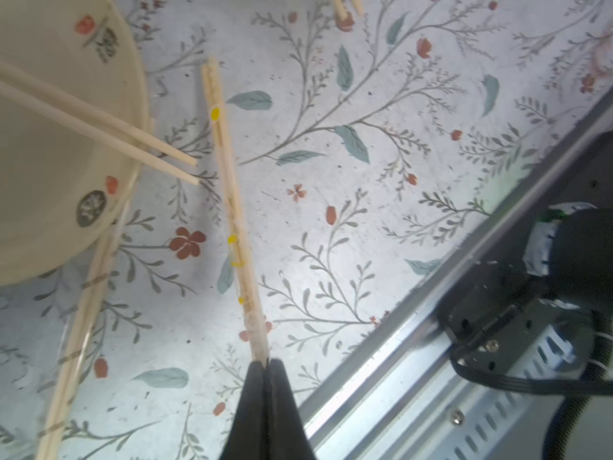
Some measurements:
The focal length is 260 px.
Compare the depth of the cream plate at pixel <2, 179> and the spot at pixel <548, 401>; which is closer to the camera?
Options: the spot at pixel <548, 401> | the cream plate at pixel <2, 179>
the cream plate at pixel <2, 179>
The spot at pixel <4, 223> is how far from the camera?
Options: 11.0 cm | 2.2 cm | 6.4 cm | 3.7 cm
11.0 cm
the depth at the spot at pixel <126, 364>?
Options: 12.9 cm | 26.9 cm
12.9 cm
